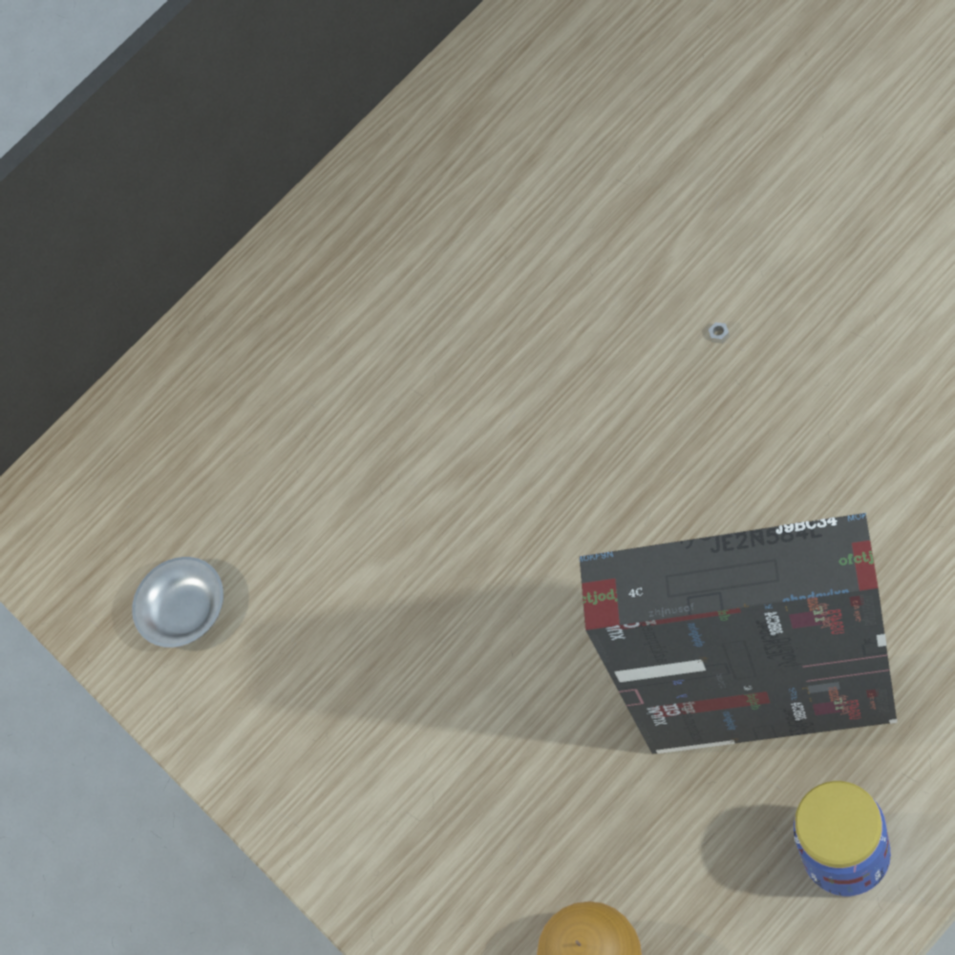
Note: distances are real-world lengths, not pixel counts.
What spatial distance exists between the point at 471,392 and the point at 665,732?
0.40m

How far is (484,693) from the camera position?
151.4 centimetres

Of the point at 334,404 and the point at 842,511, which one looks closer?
the point at 842,511

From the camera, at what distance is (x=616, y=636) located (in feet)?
4.02

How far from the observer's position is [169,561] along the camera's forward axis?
1.62 m

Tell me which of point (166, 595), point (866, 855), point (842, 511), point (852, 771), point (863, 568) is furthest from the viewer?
point (166, 595)

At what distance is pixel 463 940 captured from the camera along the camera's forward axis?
4.679 feet

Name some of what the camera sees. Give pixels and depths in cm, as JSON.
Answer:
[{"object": "jar", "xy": [842, 838], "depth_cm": 129.3}, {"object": "box", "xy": [743, 633], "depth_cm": 123.4}]

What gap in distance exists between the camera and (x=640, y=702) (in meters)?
1.34

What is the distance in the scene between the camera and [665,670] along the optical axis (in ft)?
4.23

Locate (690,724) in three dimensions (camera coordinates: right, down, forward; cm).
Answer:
(16.5, 19.1, 139.4)

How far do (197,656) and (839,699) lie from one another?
22.54 inches

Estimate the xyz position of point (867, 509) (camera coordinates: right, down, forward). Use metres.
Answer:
(0.324, 0.027, 1.501)

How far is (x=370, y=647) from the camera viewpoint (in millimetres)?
1559

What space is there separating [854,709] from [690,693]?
141 mm

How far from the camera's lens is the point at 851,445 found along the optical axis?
1.53 meters

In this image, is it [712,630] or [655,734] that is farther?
[655,734]

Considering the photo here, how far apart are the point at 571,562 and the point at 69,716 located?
3.488ft
